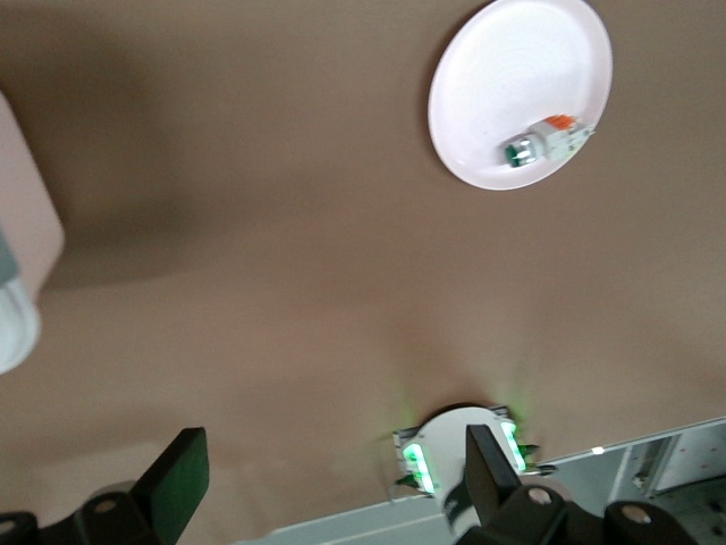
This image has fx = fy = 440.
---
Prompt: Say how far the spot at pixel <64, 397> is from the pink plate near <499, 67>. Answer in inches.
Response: 24.9

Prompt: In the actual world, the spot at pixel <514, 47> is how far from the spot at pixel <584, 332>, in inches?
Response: 16.8

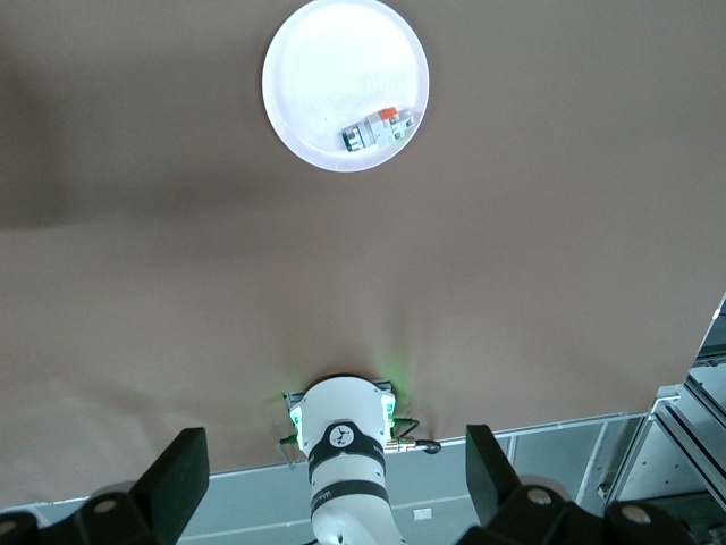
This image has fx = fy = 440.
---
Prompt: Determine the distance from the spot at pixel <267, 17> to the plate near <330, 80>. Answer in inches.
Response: 3.5

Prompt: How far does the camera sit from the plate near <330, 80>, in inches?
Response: 19.3

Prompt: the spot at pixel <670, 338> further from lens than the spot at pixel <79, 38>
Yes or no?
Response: Yes

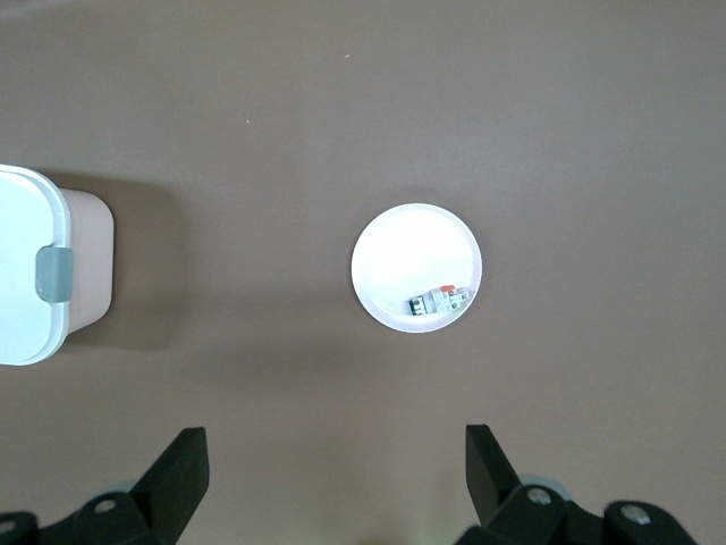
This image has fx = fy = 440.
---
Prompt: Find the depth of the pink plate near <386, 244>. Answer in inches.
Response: 25.1

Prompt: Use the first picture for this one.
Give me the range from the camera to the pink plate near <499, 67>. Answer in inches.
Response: 16.5

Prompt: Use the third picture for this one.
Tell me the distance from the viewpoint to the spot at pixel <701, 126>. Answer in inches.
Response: 23.5

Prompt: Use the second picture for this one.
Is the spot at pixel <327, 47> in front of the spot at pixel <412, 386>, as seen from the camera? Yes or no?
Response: Yes

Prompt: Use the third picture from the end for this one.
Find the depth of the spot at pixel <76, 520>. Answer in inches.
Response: 3.9

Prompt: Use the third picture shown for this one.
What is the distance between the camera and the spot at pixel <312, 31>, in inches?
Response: 24.0

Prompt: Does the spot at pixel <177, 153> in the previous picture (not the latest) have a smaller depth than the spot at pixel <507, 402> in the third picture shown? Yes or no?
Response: Yes

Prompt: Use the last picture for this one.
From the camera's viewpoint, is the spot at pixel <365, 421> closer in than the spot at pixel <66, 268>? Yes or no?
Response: No

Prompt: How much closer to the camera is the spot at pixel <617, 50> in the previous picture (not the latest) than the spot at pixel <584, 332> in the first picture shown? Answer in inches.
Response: 5.8

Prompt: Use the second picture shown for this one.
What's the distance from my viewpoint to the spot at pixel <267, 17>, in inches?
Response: 17.8

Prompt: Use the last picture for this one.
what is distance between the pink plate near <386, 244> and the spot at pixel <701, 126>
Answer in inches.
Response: 18.2

